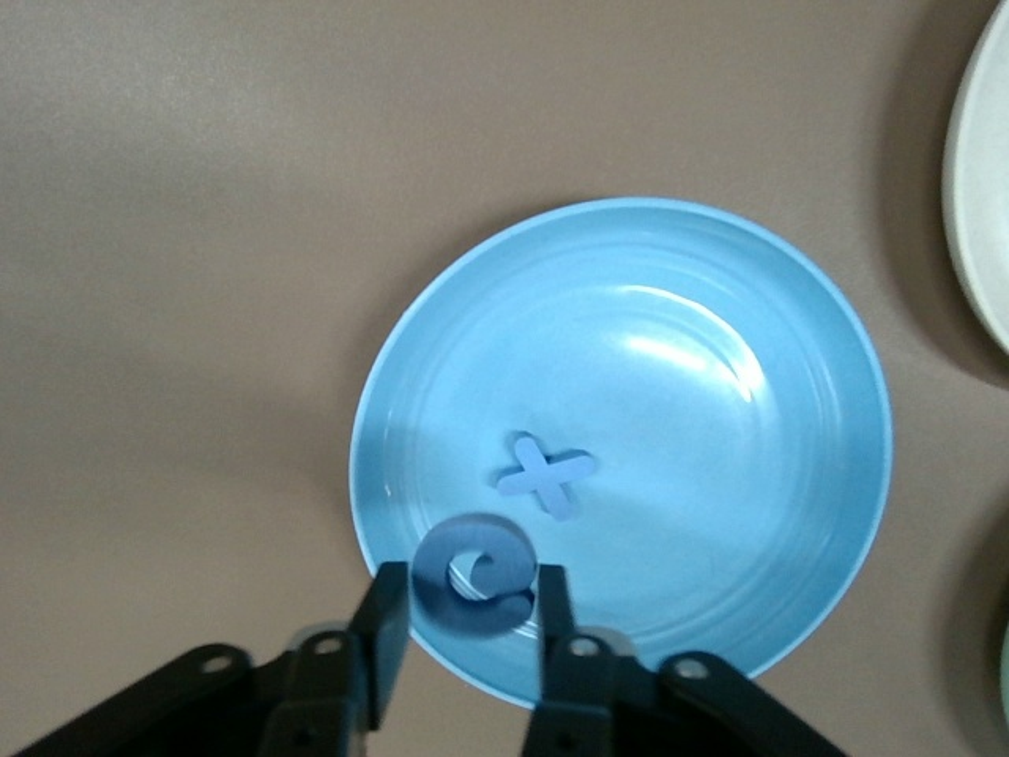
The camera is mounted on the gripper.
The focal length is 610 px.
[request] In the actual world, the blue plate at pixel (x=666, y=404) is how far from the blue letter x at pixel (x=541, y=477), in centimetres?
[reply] roughly 5.6 centimetres
